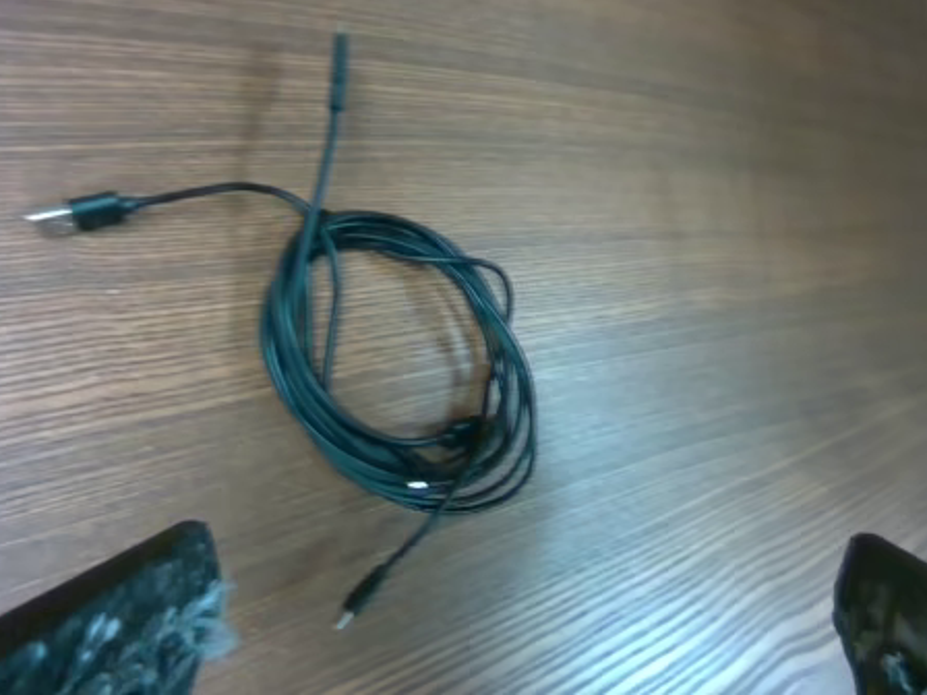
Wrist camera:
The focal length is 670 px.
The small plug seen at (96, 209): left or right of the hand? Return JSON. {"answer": "left"}
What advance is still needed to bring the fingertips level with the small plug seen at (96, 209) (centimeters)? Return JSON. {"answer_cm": 16.3}
